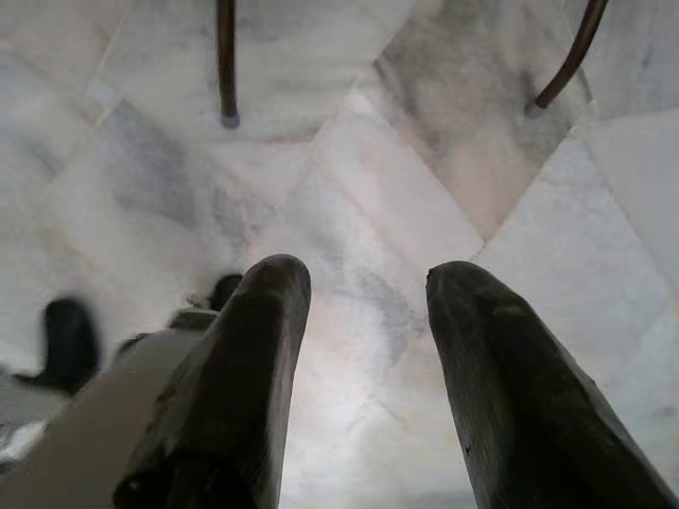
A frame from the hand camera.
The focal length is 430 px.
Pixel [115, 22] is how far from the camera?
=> 605 millimeters.
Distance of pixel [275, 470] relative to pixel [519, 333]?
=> 44 millimeters.
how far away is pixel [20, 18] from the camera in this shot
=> 591 millimeters.
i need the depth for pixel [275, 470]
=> 69 millimeters.
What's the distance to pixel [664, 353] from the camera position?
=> 734 millimeters.
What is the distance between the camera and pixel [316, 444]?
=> 660 millimeters.
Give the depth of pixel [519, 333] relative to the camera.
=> 66 millimeters.
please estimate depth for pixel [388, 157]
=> 656 millimeters.
